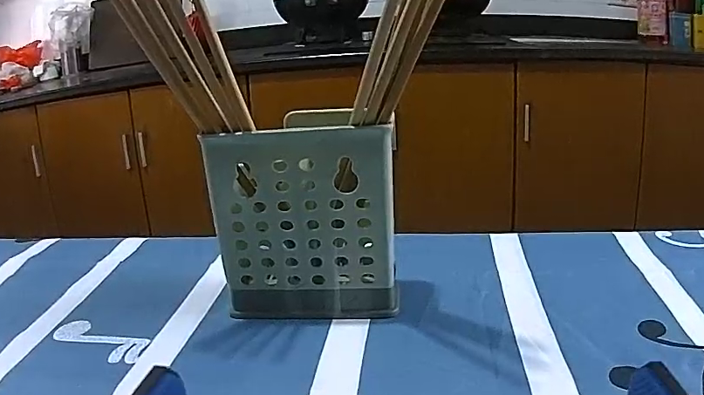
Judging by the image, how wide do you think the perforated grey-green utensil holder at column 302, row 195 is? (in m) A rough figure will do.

Something like 0.13 metres.

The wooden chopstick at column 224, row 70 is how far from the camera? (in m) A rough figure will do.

It's 0.31 metres away.

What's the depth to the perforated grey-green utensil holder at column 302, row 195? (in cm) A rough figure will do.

About 36 centimetres.

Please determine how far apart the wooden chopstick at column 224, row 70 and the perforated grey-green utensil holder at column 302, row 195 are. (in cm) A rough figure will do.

My estimate is 10 centimetres.

